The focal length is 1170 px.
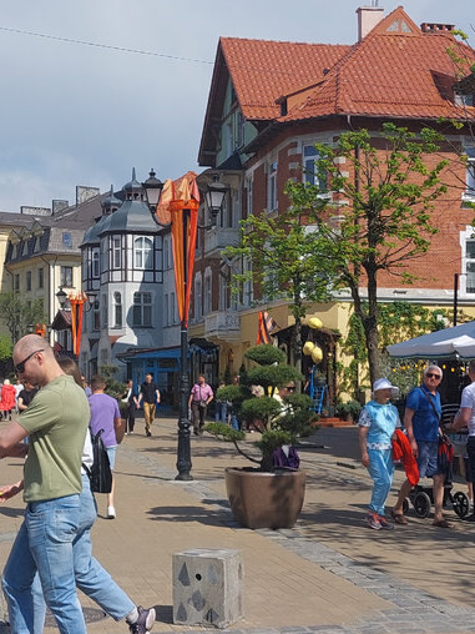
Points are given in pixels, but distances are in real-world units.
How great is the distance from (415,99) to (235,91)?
8573mm

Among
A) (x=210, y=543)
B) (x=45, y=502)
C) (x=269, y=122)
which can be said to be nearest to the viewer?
(x=45, y=502)

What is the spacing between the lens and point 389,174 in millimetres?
25172

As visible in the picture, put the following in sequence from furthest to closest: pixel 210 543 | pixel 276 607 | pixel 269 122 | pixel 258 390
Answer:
pixel 269 122 → pixel 258 390 → pixel 210 543 → pixel 276 607

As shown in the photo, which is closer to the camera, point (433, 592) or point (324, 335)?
point (433, 592)

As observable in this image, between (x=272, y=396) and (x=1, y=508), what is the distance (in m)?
3.63

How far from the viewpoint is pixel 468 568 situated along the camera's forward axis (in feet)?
33.8

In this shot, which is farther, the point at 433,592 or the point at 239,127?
the point at 239,127

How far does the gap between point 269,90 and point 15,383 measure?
51.0ft

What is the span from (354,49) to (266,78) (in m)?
4.95

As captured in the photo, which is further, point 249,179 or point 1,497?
point 249,179

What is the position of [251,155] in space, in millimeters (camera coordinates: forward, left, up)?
(44918, -508, 6169)

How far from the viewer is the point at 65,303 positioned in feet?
152

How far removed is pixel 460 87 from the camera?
18542 mm

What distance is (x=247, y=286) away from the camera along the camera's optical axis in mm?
45300

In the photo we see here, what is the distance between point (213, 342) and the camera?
4985cm

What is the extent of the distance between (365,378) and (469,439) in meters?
25.5

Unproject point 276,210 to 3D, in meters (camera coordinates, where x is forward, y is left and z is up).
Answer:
(41.39, -1.35, 3.75)

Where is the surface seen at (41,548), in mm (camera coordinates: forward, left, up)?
(5801, 981, -1159)

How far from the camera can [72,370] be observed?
8.81 m

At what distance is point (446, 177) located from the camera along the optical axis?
3917 centimetres

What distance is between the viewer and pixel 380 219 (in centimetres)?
2418

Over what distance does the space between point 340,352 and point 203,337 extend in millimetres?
12738
